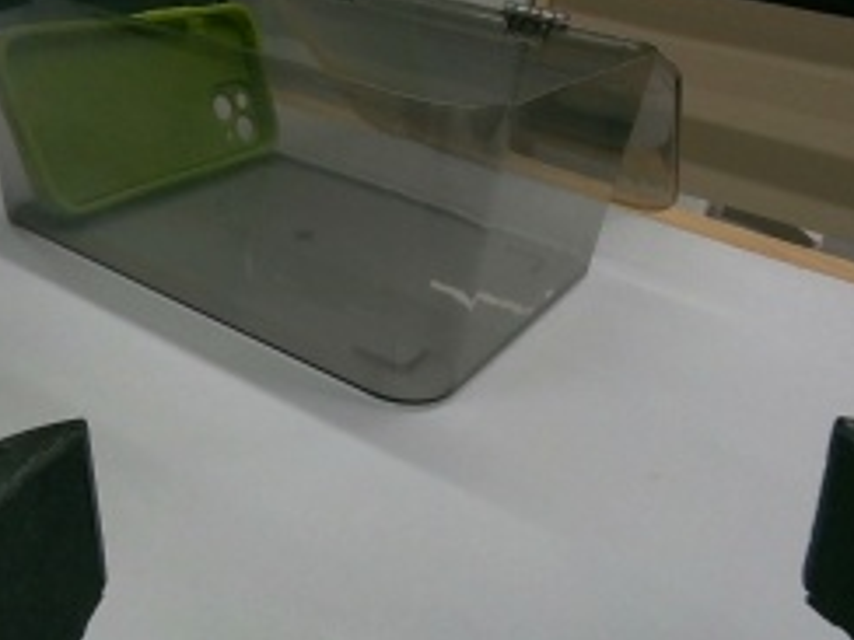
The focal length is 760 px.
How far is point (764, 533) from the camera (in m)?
0.223
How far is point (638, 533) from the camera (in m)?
0.217
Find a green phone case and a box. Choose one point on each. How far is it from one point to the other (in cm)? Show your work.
Green phone case: at (134, 96), depth ~ 25.2 cm
Box: at (334, 152), depth ~ 21.9 cm
Offset in the image plane ~ 7.5 cm
Depth offset = 25.2 - 21.9 = 3.3 cm
Distance = sqrt(offset in the image plane**2 + depth offset**2) = sqrt(7.5**2 + 3.3**2) = 8.2 cm
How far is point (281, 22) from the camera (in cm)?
39.8
